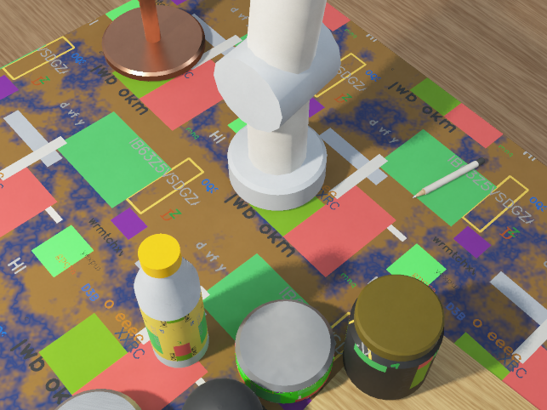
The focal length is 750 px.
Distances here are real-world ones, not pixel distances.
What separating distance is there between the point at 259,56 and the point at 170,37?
294mm

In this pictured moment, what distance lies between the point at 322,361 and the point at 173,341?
124 millimetres

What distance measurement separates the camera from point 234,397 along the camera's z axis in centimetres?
57.5

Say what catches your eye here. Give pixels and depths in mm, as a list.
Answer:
- bottle [171, 302]: 563 mm
- can [284, 350]: 627 mm
- pen [451, 177]: 766 mm
- jar [393, 336]: 568 mm

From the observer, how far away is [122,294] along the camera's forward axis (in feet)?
2.286

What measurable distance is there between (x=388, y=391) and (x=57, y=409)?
10.46 inches

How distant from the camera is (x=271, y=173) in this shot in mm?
730

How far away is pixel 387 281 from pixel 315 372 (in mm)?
98

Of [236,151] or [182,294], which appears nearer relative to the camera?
[182,294]

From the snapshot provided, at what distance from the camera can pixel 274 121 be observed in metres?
0.633

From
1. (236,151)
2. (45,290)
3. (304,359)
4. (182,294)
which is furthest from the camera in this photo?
(236,151)

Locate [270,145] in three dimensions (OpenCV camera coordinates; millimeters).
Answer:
(-2, -55, 696)

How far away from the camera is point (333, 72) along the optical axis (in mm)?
658

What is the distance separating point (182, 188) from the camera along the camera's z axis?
76.5 centimetres

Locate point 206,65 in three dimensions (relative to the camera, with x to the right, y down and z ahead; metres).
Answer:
(-0.077, -0.160, 0.864)

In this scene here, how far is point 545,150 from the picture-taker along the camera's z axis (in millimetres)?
1758

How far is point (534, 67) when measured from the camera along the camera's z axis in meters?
1.915

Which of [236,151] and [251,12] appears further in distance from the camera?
[236,151]
